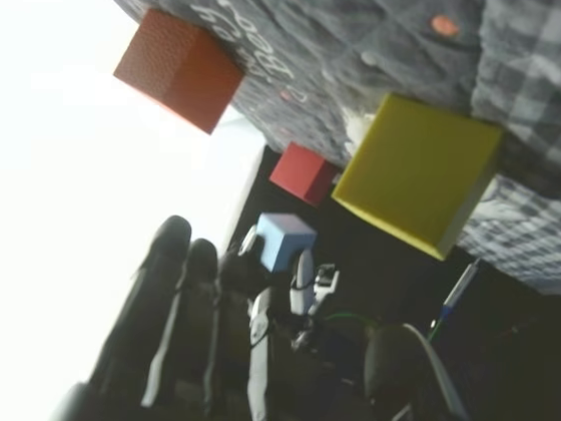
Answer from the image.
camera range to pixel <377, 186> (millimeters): 143
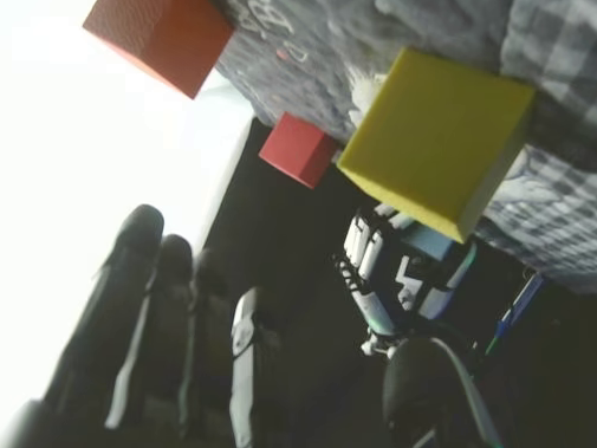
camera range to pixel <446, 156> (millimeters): 141
